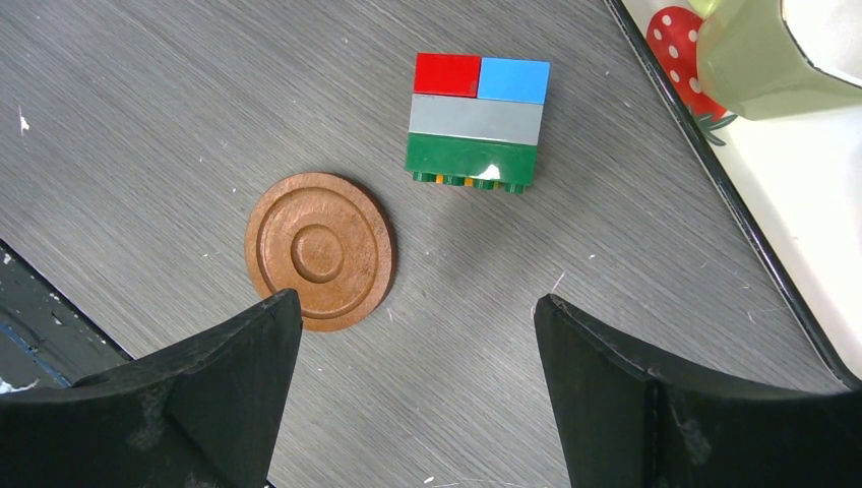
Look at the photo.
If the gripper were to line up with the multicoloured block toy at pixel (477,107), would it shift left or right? right
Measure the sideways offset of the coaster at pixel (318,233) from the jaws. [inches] left by 2.7in
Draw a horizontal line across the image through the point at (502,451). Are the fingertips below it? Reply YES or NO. NO
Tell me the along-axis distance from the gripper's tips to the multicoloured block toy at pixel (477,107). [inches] 4.2in
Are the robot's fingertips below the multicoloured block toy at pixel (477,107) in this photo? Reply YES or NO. YES
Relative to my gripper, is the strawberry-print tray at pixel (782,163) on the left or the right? right
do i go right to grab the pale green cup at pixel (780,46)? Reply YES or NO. YES
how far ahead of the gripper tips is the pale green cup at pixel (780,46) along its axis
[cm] 6.2cm
